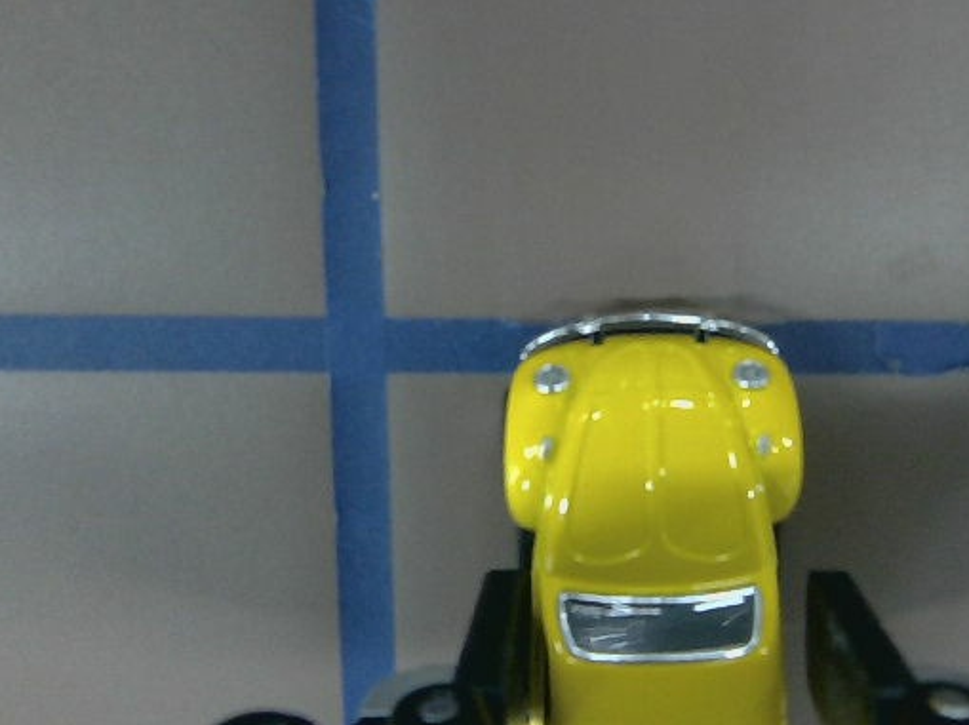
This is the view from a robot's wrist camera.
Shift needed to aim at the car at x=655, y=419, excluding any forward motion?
left 0.003 meters; up 0.041 meters
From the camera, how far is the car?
0.142 meters
